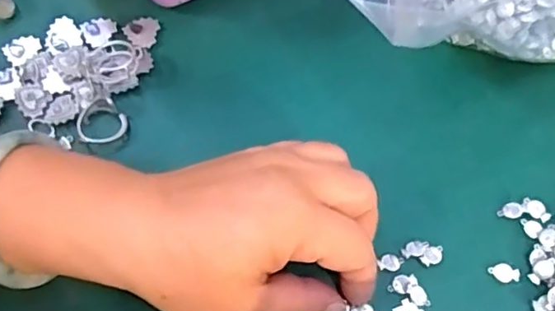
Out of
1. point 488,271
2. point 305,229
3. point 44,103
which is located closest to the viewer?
point 305,229

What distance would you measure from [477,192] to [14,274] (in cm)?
22.2

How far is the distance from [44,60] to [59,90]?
20 millimetres

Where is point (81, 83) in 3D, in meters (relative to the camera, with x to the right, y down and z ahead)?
(-0.108, -0.040, 0.305)

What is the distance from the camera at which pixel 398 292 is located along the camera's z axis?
0.878 ft

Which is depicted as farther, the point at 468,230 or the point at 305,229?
the point at 468,230

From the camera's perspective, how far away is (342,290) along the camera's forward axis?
258mm

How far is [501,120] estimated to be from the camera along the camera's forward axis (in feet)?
0.998

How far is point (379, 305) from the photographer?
26.6cm

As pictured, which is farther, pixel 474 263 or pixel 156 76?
pixel 156 76

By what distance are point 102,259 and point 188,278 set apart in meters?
0.035

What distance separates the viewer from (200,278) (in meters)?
0.215

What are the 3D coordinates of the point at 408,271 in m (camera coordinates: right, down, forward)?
(0.063, 0.055, 0.272)

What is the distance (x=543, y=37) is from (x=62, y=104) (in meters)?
0.251

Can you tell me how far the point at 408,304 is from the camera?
0.872ft

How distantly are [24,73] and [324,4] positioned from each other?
176 millimetres

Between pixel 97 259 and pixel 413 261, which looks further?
pixel 413 261

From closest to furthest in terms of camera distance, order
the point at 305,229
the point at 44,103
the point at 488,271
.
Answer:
1. the point at 305,229
2. the point at 488,271
3. the point at 44,103

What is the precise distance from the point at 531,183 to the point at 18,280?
0.249 meters

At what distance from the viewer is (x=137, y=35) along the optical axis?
12.44 inches

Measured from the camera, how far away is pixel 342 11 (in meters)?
0.332

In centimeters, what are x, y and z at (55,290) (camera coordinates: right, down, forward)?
(-10.5, 6.4, 26.4)

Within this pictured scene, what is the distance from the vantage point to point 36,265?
22.7 centimetres
